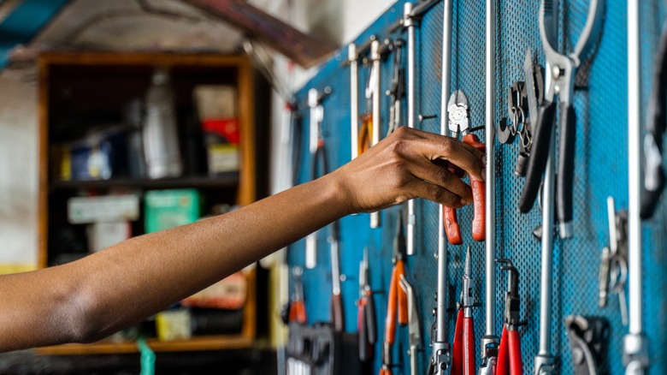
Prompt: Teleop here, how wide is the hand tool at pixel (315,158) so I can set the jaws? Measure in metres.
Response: The span of the hand tool at pixel (315,158) from edge to edge is 0.03 m.

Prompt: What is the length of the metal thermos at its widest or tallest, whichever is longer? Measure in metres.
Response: The actual length of the metal thermos is close to 0.28 m.

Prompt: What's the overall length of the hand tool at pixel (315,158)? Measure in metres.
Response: The span of the hand tool at pixel (315,158) along its longest direction is 0.38 m.

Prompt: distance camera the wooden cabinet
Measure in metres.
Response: The wooden cabinet is at a depth of 3.36 m.

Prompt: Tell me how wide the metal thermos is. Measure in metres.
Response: In reality, the metal thermos is 0.09 m wide.

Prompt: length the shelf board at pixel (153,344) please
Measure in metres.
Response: The longest side of the shelf board at pixel (153,344) is approximately 0.54 m.

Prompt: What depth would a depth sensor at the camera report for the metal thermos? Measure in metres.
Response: The image puts the metal thermos at a depth of 3.13 m.

